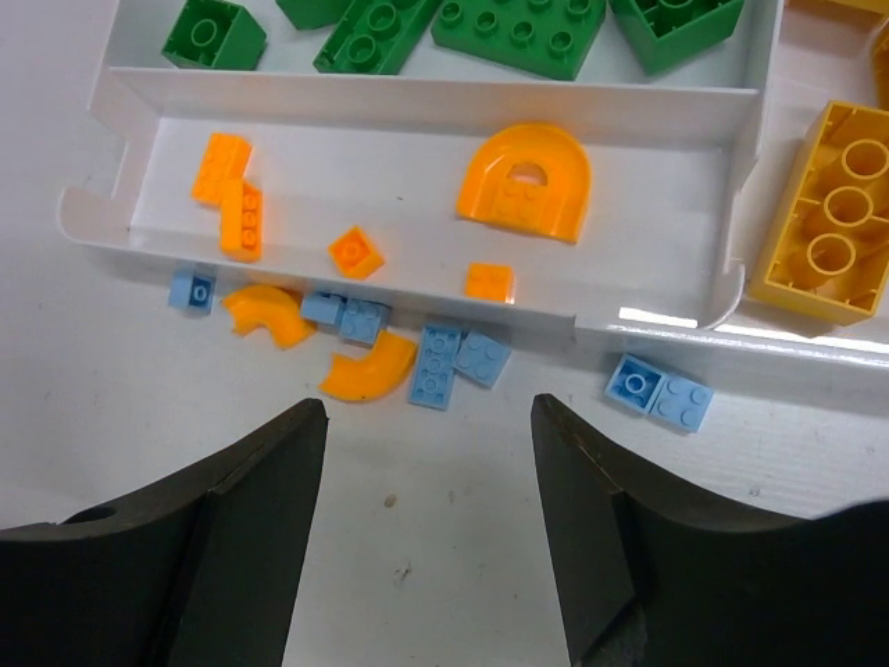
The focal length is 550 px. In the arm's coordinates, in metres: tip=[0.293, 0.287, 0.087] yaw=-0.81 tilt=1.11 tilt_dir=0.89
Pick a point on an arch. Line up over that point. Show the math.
Arch: at (527, 179)
Where the gripper would land: (477, 422)
Gap right in the image ≈ 0.024 m
Gap up in the image ≈ 0.092 m
Image right, in the arm's axes = (cos(yaw), sin(yaw)) = (cos(-0.81), sin(-0.81)) = (0.689, -0.724)
Image up, in the arm's axes = (-sin(yaw), cos(yaw)) = (0.724, 0.689)
Move = gap right * image right + gap up * image up = 0.024 * (0.689, -0.724) + 0.092 * (0.724, 0.689) = (0.083, 0.046) m
Target = tip + move = (0.293, 0.287) + (0.083, 0.046) = (0.376, 0.333) m
Distance to move = sqrt(0.083^2 + 0.046^2) = 0.095 m
Lined up before the move (within 0.02 m)? 0.095 >= 0.02, so no
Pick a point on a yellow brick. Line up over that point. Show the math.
Yellow brick: at (834, 223)
Where the gripper would land: (477, 422)
Gap right in the image ≈ 0.120 m
Gap up in the image ≈ 0.056 m
Image right, in the arm's axes = (cos(yaw), sin(yaw)) = (cos(-0.81), sin(-0.81)) = (0.689, -0.724)
Image up, in the arm's axes = (-sin(yaw), cos(yaw)) = (0.724, 0.689)
Move = gap right * image right + gap up * image up = 0.120 * (0.689, -0.724) + 0.056 * (0.724, 0.689) = (0.123, -0.048) m
Target = tip + move = (0.293, 0.287) + (0.123, -0.048) = (0.416, 0.239) m
Distance to move = sqrt(0.123^2 + (-0.048)^2) = 0.132 m
Lined up before the move (within 0.02 m)? 0.132 >= 0.02, so no
